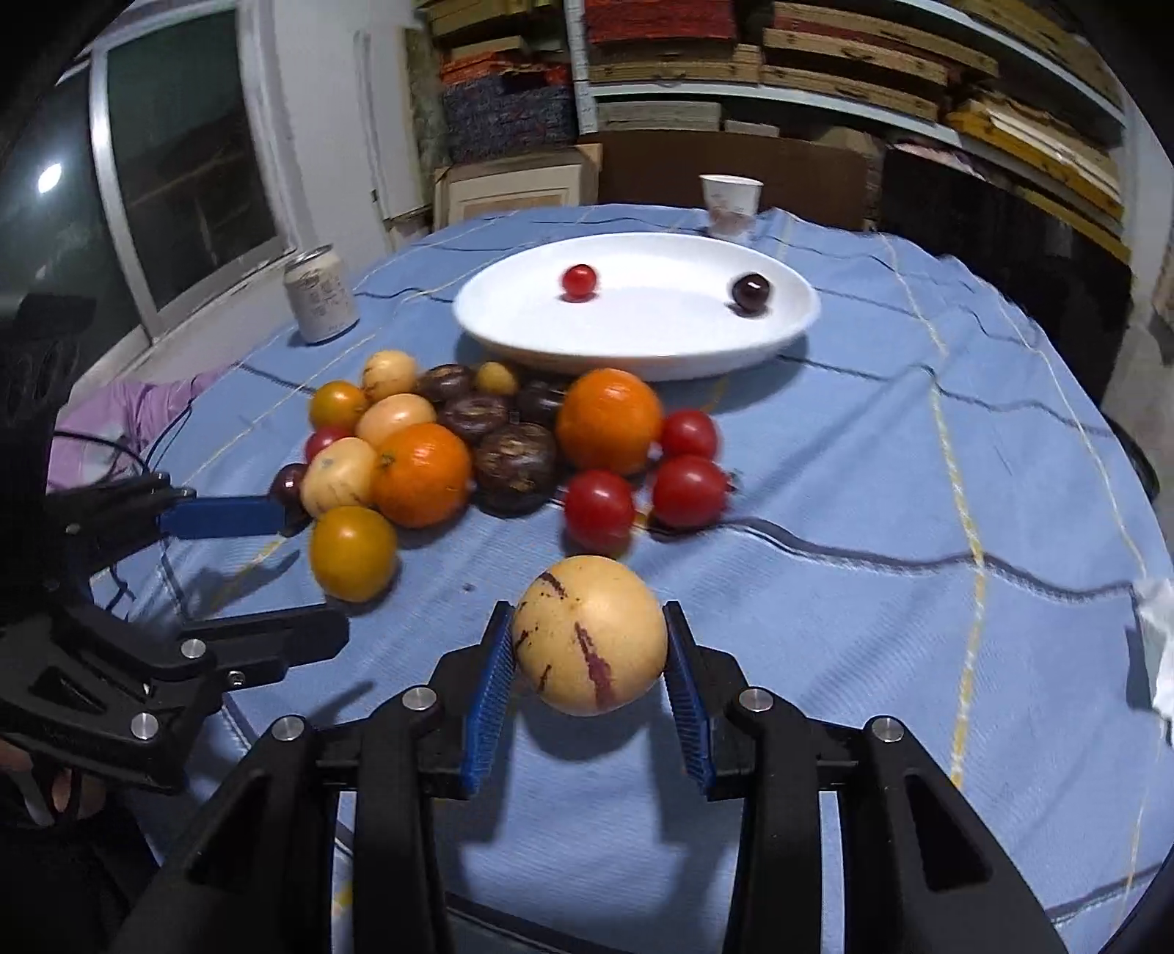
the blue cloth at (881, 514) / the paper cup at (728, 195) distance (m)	0.454
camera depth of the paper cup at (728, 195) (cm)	43.3
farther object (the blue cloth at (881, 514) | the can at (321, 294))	can
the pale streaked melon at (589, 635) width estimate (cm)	3.8
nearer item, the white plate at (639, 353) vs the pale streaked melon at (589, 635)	pale streaked melon
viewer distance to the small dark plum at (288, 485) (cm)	18.8
